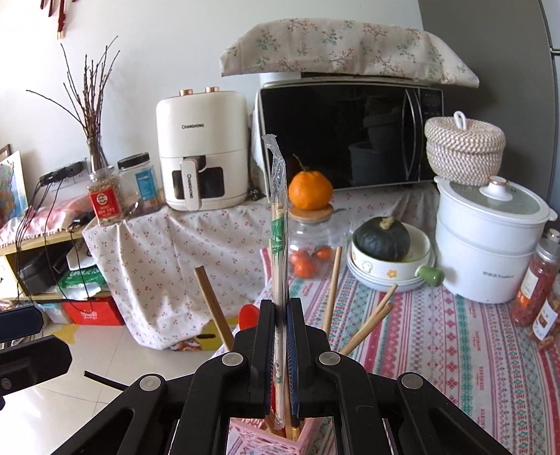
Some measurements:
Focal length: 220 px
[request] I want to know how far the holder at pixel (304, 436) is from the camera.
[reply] 162 mm
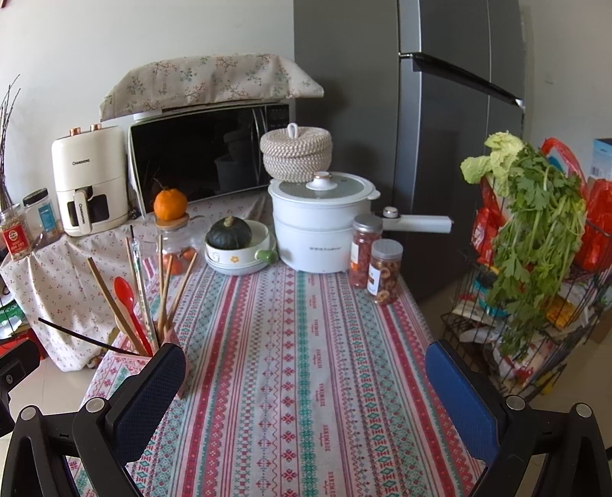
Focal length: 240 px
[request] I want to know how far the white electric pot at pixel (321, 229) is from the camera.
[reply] 571 mm
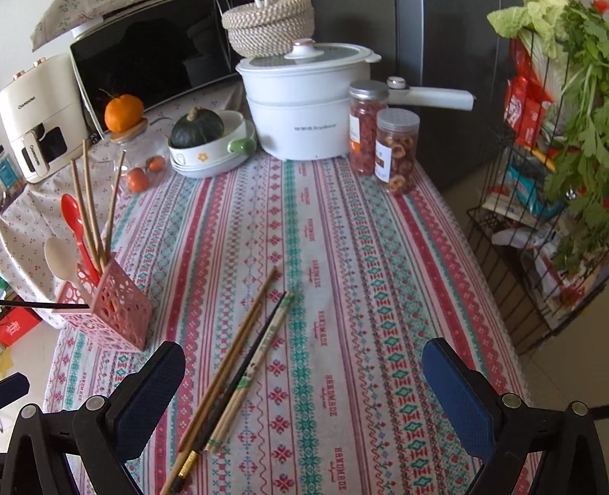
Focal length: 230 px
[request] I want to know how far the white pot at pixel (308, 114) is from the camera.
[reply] 398 mm
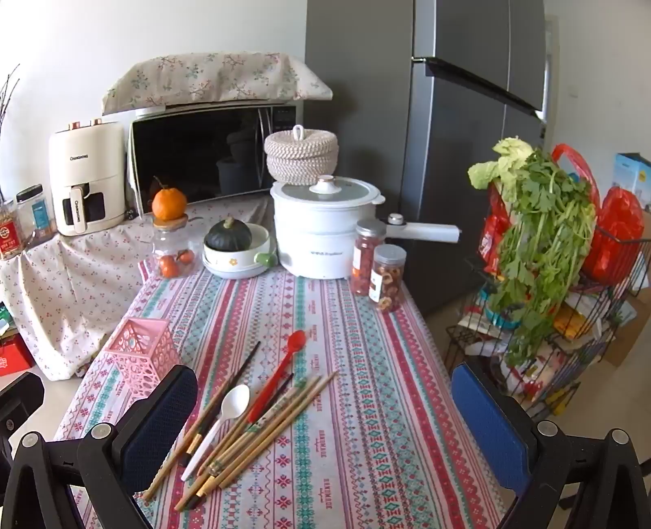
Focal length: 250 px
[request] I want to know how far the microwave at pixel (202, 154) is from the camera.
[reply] 695 mm
